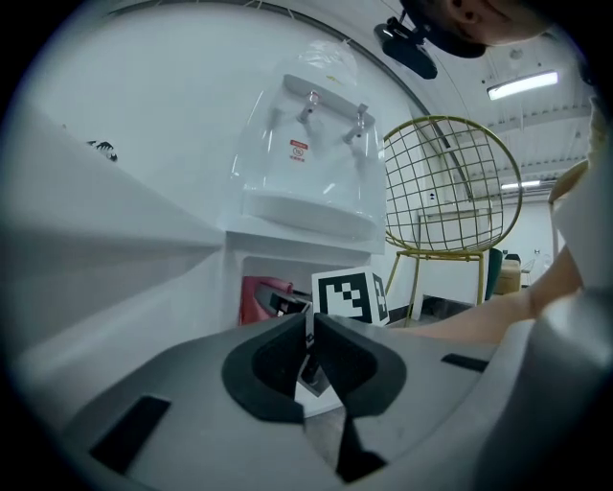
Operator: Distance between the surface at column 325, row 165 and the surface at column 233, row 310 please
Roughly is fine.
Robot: 31cm
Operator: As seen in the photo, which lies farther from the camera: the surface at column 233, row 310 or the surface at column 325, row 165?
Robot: The surface at column 325, row 165
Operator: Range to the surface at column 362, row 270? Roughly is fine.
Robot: 15cm
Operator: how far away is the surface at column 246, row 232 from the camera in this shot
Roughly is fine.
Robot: 17cm
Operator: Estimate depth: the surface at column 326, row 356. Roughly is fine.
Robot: 9cm
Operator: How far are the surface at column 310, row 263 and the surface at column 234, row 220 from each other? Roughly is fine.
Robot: 15cm
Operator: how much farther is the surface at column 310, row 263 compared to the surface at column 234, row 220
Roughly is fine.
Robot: 9cm
